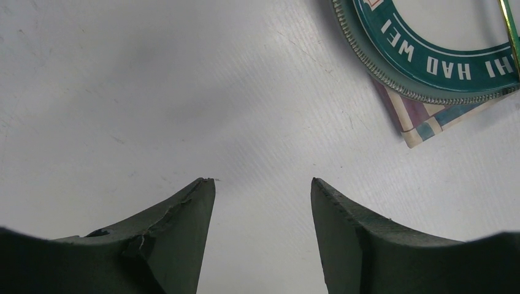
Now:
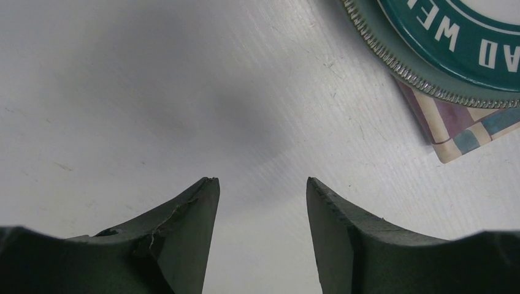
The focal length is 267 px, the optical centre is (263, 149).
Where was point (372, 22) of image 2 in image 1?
[360, 41]
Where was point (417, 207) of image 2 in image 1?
[393, 189]
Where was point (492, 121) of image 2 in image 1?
[441, 116]
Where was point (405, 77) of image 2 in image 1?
[381, 78]
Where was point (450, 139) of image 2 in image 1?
[414, 128]
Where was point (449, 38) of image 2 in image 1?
[407, 53]
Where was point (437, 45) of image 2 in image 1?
[400, 57]
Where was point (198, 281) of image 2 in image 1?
on the gripper
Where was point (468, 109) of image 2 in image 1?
[424, 105]
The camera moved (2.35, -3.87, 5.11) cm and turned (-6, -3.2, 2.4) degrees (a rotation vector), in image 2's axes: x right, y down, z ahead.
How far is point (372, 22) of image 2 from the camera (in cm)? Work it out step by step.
In image 1: (360, 41)
Lens distortion: small
With the camera's turn undone = (360, 41) rotated by (6, 3.2, -2.4) degrees = (377, -1)
Parallax in y = -1 − 22 = -23 px
Pixels from centre = -1 − 149 = -150 px
Depth = (focal length × move down − pixels from centre × move ahead) ÷ parallax = (267 × (-3.87) − (-150) × 5.11) ÷ (-23) = (-1033.29 − (-766.5)) ÷ (-23) = -266.79 ÷ (-23) = 11.6 cm
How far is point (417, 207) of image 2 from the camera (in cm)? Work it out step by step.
In image 1: (393, 189)
Lens distortion: small
With the camera's turn undone = (393, 189) rotated by (6, 3.2, -2.4) degrees = (412, 156)
Parallax in y = 156 − 207 = -51 px
Pixels from centre = 156 − 149 = 7 px
Depth = (focal length × move down − pixels from centre × move ahead) ÷ parallax = (267 × (-3.87) − 7 × 5.11) ÷ (-51) = (-1033.29 − 35.77) ÷ (-51) = -1069.06 ÷ (-51) = 21.0 cm
